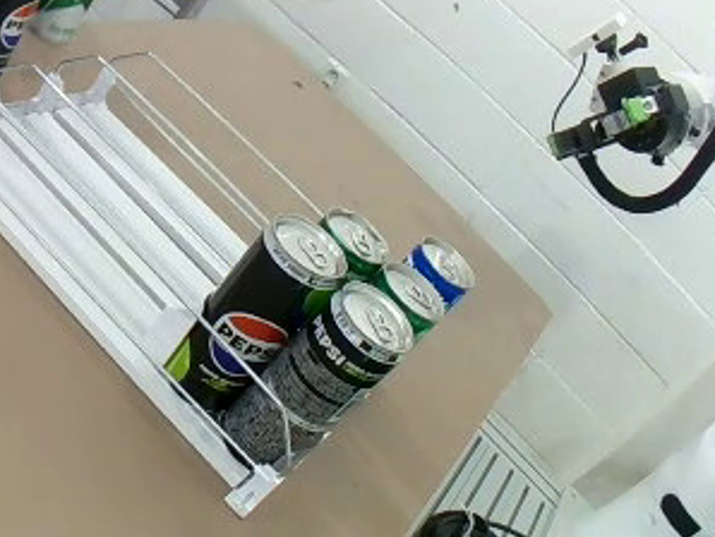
**Question:** Which object, the spot at pixel (490,192) or the spot at pixel (27,61), has more distance to the camera?
[a] the spot at pixel (490,192) [b] the spot at pixel (27,61)
**Answer:** [a]

**Question:** Please tell me whether the spot at pixel (416,418) or the spot at pixel (579,327) is farther from the camera.
[a] the spot at pixel (579,327) [b] the spot at pixel (416,418)
**Answer:** [a]

**Question:** If I'm looking through this camera, how far away is the spot at pixel (286,1)?
[a] 1.00 metres [b] 2.15 metres [c] 0.47 metres [d] 4.61 metres
**Answer:** [b]

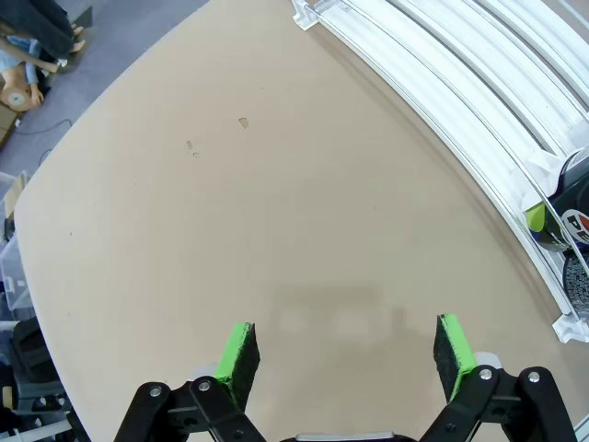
**Question:** Which object, the spot at pixel (73,22) or the spot at pixel (495,69), has more distance to the camera?
[a] the spot at pixel (73,22) [b] the spot at pixel (495,69)
**Answer:** [a]

**Question:** If I'm looking through this camera, how far away is the spot at pixel (192,210)?
[a] 0.29 metres [b] 0.19 metres
**Answer:** [a]

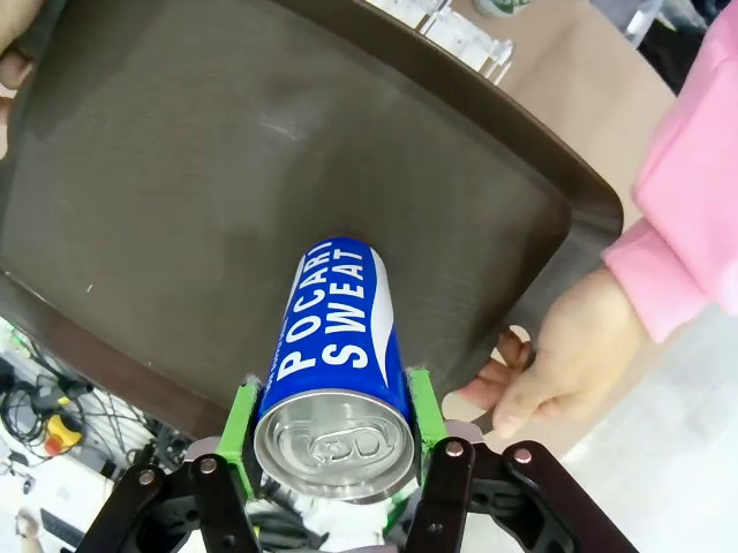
**Question:** Which object, the spot at pixel (144,111) or the can seen at (329,345), has more distance to the camera?
[a] the spot at pixel (144,111) [b] the can seen at (329,345)
**Answer:** [a]

**Question:** If I'm looking through this camera, how far away is the spot at pixel (384,479)?
[a] 0.12 metres [b] 0.58 metres [c] 0.34 metres [d] 0.20 metres
**Answer:** [a]

